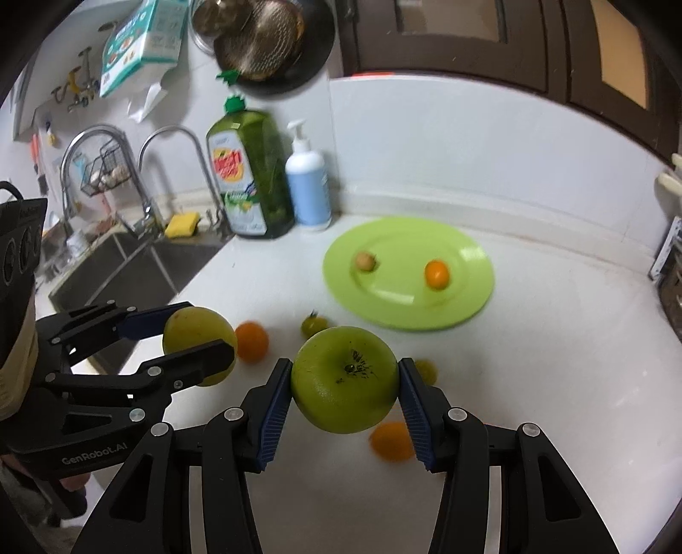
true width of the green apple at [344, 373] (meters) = 0.04
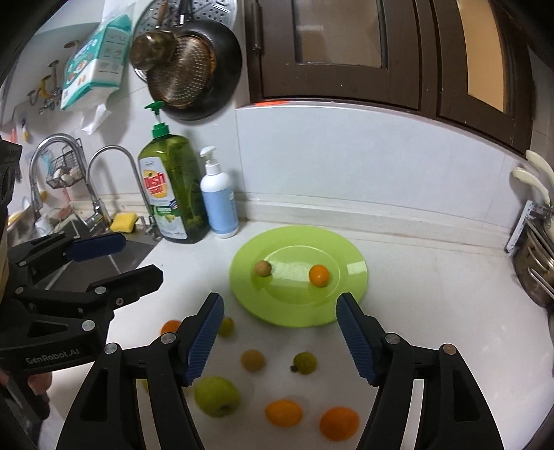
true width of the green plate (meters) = 0.22
